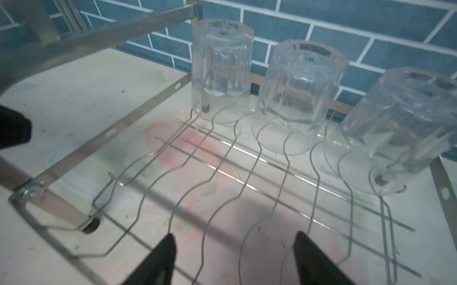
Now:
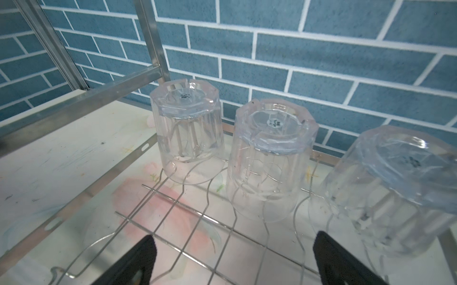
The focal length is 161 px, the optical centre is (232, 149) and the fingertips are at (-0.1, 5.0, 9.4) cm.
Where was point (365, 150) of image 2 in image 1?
[388, 83]
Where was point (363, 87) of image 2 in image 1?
[378, 45]
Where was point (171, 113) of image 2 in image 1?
[212, 45]
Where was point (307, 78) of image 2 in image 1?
[326, 34]
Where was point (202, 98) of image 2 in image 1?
[241, 34]
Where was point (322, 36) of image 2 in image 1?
out of view
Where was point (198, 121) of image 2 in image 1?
[234, 58]
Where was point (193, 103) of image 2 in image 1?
[234, 36]
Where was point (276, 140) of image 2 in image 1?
[312, 69]
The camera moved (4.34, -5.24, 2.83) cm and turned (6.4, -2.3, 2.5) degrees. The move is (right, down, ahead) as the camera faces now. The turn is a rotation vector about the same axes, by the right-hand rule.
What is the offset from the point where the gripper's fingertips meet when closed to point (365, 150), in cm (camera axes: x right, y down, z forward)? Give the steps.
Match in image 1: (388, 83)
Lens distortion: small, but non-square pixels can throw off triangulation
Depth ≈ 12.0 cm
Right of the camera = (x - centre x) · depth / focal length = (365 - 232) · 12.0 / 161 = 9.9 cm
Down from the camera = (y - centre y) · depth / focal length = (150 - 149) · 12.0 / 161 = 0.1 cm
Offset = (right, down, depth) - fingertips = (9.9, 0.1, 12.0) - (-0.1, 5.0, 9.4) = (10.0, -4.9, 2.6) cm
Would closing now pinch that exact spot? no
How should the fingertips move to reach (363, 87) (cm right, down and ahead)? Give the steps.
Match in image 1: (378, 45)
Lens distortion: small, but non-square pixels can throw off triangulation
Depth ≈ 22.9 cm
Right of the camera ≈ 18.7 cm
Down from the camera ≈ -8.2 cm
Offset = (right, down, depth) - fingertips = (18.7, -8.2, 22.9) - (-0.1, 5.0, 9.4) = (18.8, -13.2, 13.5) cm
Would closing now pinch that exact spot? no
